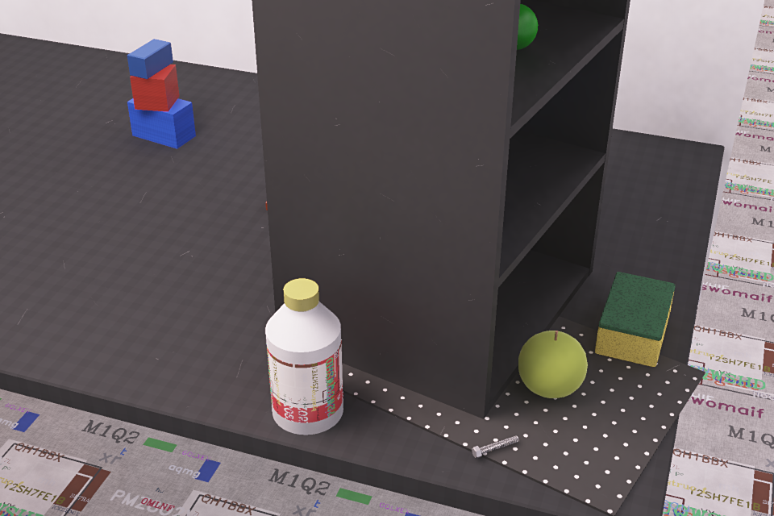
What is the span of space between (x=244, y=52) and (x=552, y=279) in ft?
2.203

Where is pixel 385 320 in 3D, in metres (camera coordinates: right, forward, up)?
(-0.001, 0.973, -0.058)

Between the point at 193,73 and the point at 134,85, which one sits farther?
the point at 193,73

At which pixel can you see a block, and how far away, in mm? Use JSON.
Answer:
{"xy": [164, 124], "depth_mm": 1381}

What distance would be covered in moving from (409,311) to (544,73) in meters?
0.241

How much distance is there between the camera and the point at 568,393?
0.973m

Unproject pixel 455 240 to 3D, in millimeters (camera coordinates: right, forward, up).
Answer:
(57, 880, 14)

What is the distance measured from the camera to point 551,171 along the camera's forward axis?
1.037 meters

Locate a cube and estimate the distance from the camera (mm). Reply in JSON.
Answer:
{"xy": [156, 90], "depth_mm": 1354}

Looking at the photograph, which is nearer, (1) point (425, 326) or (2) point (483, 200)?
(2) point (483, 200)

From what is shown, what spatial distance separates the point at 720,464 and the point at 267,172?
4.311 ft

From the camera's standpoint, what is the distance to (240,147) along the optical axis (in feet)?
4.581

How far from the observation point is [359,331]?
100.0cm

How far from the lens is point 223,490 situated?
189.6 cm

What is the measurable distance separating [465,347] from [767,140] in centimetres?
230.0

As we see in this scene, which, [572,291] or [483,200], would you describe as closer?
[483,200]

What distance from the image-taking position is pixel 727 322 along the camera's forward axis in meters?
2.294

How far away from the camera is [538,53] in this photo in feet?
3.019

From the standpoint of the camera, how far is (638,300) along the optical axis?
105.4 cm
